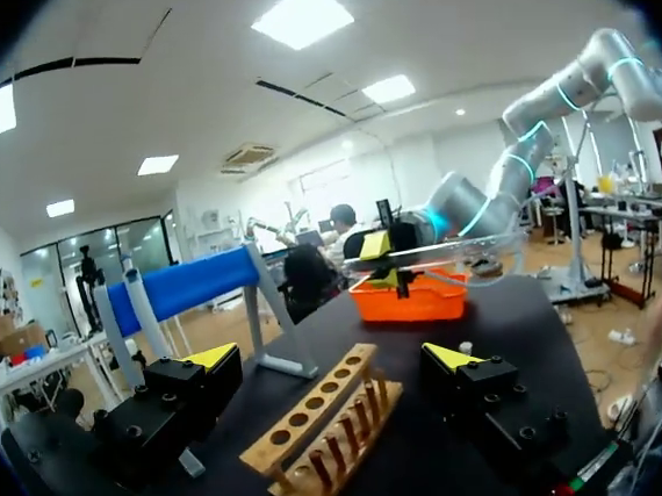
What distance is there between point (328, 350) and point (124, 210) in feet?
19.514

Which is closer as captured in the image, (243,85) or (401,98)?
(243,85)

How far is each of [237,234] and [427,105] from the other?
441.2 centimetres

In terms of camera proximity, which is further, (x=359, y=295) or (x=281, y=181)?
(x=281, y=181)

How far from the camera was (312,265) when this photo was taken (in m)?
1.560

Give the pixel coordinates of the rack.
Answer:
(324, 430)

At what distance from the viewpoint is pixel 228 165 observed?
426.0 centimetres

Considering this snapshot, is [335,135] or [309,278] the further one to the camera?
[335,135]

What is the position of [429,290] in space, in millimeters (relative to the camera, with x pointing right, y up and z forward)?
(215, -93, 505)

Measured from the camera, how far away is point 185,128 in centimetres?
239.7

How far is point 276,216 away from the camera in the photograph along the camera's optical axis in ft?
20.094

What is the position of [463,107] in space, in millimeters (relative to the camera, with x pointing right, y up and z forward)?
(2267, 2428, 3275)

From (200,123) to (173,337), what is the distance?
3.063 m

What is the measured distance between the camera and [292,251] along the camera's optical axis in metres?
1.573

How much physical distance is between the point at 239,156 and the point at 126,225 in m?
3.234

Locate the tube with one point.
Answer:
[445, 249]

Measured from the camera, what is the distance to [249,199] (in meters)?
5.474

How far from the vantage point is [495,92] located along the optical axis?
253.1cm

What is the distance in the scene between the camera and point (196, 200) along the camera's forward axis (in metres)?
4.434
